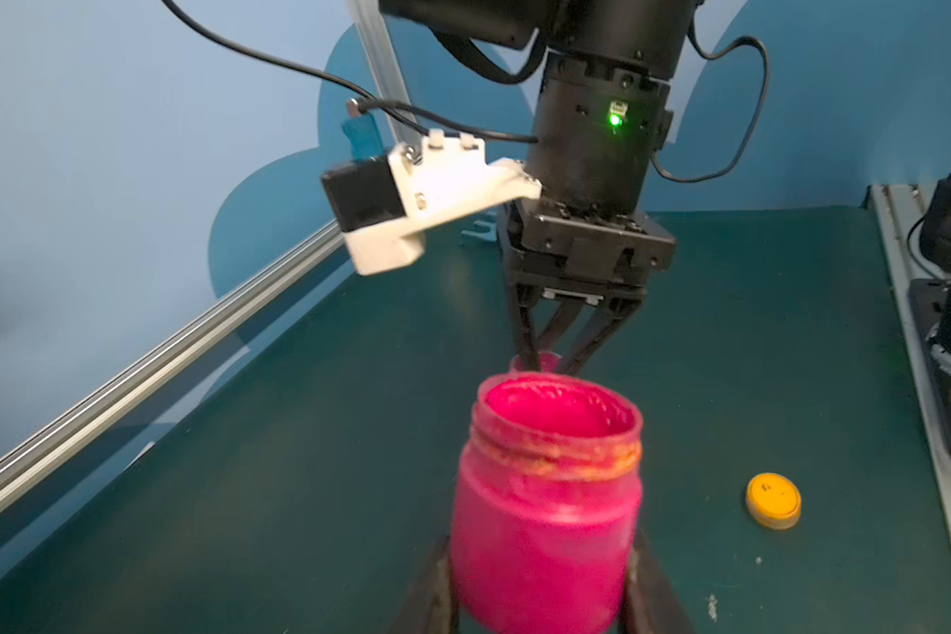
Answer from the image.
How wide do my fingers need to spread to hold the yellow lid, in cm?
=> 3
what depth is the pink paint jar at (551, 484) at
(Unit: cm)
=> 7
